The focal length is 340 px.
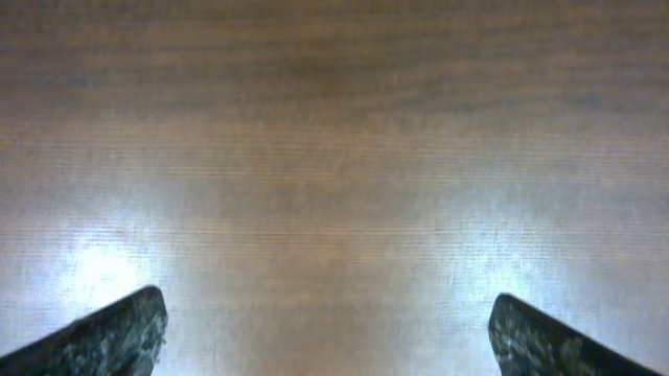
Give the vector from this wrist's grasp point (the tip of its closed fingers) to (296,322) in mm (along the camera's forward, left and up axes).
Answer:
(89, 20, -39)

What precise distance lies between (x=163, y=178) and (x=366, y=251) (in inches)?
3.97

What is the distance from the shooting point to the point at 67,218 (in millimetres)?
158

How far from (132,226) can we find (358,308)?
120 mm

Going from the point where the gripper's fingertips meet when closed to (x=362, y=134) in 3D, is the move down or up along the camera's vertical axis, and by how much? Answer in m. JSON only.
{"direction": "up", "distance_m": 0.058}

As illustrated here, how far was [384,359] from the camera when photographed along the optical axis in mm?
196

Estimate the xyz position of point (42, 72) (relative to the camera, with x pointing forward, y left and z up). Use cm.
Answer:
(13.4, 11.7, 4.7)

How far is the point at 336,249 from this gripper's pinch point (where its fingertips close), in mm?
73

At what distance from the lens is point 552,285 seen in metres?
0.181

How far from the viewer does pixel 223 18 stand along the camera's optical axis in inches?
5.10

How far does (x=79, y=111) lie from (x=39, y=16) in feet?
0.117

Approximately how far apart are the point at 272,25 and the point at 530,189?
136 mm

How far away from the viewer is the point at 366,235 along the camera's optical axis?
0.545 feet

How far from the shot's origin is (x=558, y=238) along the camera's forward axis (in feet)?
0.559

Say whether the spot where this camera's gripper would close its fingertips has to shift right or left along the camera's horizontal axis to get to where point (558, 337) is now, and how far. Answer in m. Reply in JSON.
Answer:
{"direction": "right", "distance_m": 0.048}

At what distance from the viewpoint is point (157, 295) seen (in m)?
0.090

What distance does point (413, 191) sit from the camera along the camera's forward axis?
0.520ft

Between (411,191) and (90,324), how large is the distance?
0.416ft

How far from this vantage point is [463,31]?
13.4cm

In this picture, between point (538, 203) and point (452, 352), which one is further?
point (452, 352)

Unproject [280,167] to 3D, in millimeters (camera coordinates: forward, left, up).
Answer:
(152, 24, 10)

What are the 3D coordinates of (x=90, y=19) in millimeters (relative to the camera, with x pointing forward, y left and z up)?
(128, 94, 65)

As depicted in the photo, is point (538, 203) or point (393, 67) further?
point (538, 203)

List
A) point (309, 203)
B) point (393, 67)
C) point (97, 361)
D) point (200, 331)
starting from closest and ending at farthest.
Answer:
1. point (97, 361)
2. point (393, 67)
3. point (309, 203)
4. point (200, 331)

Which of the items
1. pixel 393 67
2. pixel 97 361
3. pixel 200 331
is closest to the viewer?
pixel 97 361

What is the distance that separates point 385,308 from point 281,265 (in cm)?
6.1

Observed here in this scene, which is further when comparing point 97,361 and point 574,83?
point 574,83
